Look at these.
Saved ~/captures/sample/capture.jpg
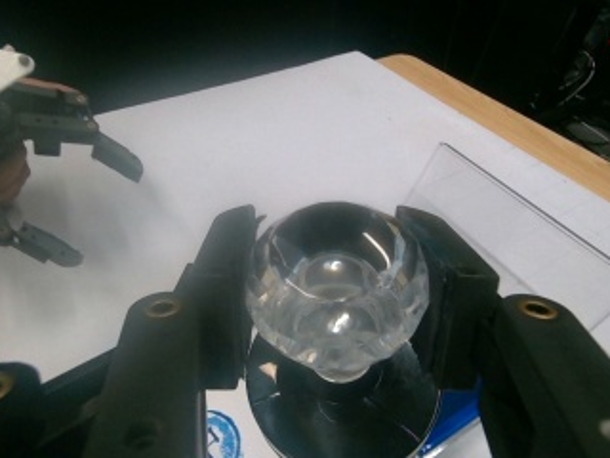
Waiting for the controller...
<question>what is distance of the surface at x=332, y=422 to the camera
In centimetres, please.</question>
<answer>8.7 centimeters.</answer>
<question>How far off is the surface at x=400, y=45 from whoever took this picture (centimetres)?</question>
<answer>150.0 centimeters.</answer>
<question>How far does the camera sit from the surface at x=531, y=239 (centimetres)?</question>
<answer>25.0 centimeters.</answer>
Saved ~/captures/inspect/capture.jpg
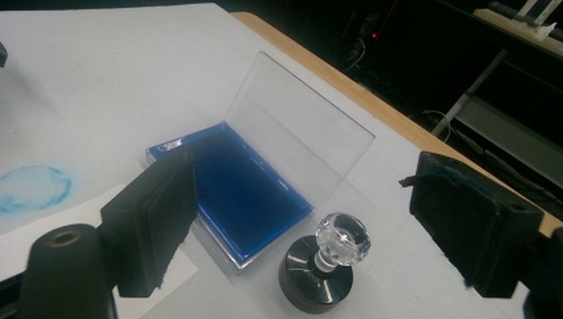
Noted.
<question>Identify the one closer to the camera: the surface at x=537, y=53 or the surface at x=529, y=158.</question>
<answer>The surface at x=537, y=53.</answer>
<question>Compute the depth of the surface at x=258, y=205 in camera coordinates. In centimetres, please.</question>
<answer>24.6 centimeters.</answer>
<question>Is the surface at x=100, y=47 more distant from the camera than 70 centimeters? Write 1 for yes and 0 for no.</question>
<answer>0</answer>
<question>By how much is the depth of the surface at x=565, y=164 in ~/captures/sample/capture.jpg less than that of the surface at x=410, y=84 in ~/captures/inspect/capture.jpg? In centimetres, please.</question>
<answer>134.1 centimeters.</answer>
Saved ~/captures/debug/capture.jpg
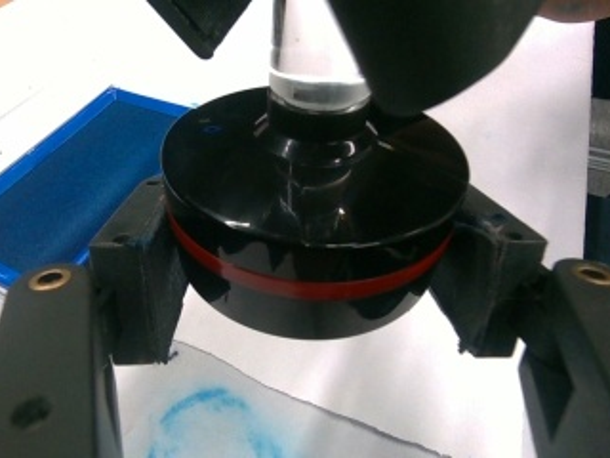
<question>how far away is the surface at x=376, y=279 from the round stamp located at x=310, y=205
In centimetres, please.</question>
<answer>1.7 centimeters.</answer>
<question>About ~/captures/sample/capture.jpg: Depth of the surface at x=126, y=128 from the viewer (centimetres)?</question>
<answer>44.1 centimeters.</answer>
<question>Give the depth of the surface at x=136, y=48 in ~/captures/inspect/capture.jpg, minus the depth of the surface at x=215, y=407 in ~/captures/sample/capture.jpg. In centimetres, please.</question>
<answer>14.9 centimeters.</answer>
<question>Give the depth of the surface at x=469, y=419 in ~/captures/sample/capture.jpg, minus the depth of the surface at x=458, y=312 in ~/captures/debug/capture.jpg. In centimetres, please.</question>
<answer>13.9 centimeters.</answer>
